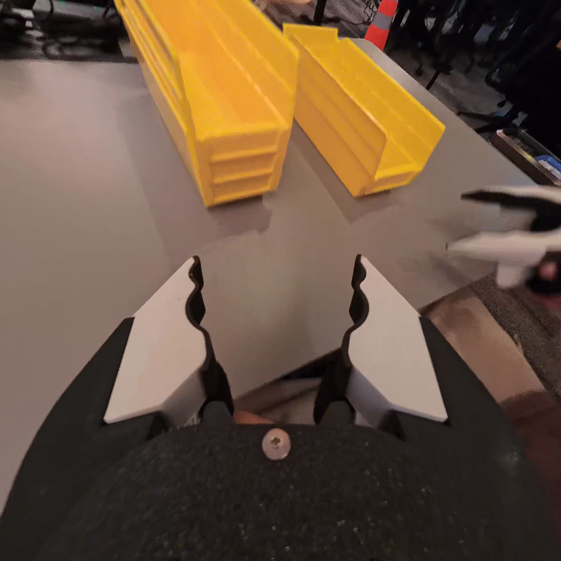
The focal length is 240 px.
**Question:** Does the spot at column 466, row 91 lie beyond 5000 millimetres of the camera?
**Answer:** No.

**Question:** How far apart are the spot at column 466, row 91 and the spot at column 188, row 207 in real space, point to point? I need it in mm.
**Answer:** ~3406 millimetres.

**Question:** what is distance between the spot at column 460, row 176 and the spot at column 375, row 127
I need it in mm.
**Answer:** ~287 millimetres.

**Question:** what is the distance from camera to the spot at column 30, row 79 minus the distance to the spot at column 188, row 207
I need it in mm.
**Answer:** ~52 millimetres.

**Question:** From where the camera sits, does the spot at column 460, row 176 lie nearer than the spot at column 99, row 364?
**Answer:** No.

**Question:** Tell me the distance from the camera to the spot at column 375, row 127. I need it in mm.
**Answer:** ~278 millimetres.

